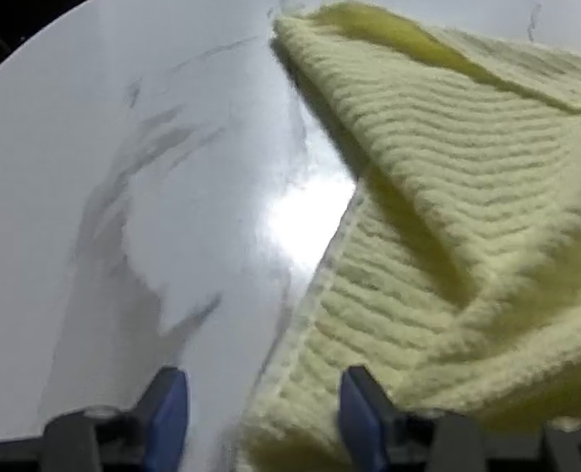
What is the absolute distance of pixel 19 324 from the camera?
0.588 ft

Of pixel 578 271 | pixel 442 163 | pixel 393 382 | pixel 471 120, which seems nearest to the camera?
pixel 393 382

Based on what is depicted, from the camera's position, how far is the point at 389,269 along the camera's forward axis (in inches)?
8.02

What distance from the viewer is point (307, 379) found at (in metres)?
0.171

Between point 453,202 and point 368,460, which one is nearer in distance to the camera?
point 368,460

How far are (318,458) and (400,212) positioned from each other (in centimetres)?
10.0

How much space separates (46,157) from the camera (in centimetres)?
23.9

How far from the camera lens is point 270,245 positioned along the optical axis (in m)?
0.211

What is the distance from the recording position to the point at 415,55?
0.300 meters

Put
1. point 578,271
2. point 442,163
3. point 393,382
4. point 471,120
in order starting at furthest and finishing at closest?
point 471,120 > point 442,163 > point 578,271 > point 393,382

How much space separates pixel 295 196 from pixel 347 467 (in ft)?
0.356

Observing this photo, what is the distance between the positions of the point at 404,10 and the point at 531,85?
110mm

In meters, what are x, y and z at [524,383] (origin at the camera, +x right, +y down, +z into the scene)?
(0.066, 0.041, 0.163)

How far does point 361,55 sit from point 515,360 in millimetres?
177

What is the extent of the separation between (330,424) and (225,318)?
1.91 inches

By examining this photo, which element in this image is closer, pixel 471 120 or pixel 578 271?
pixel 578 271

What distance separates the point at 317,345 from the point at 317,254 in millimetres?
40

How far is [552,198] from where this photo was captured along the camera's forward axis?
0.729ft

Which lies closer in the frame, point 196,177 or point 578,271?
point 578,271

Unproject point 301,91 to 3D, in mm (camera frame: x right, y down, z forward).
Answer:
(6, -67, 283)

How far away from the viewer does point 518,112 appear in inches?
10.81

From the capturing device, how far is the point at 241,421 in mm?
163

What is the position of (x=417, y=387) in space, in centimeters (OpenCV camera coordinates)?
(3.5, 4.1, 16.6)
